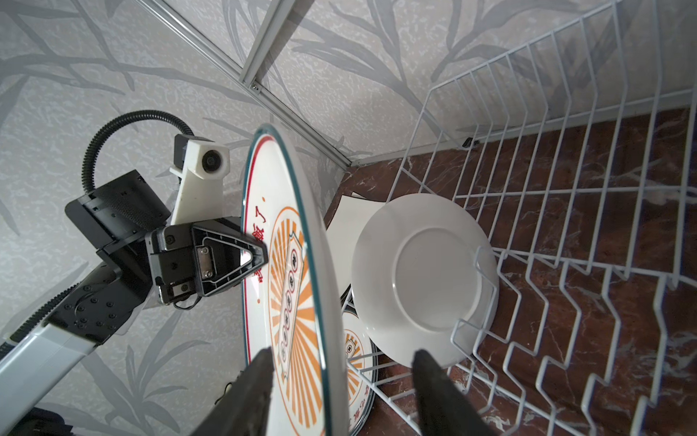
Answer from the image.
What advance is still needed to bring the fingertips level with the plate at (419,286) in mm? Roughly is fine.

152 mm

Align with the plate at (419,286): left or right?

right

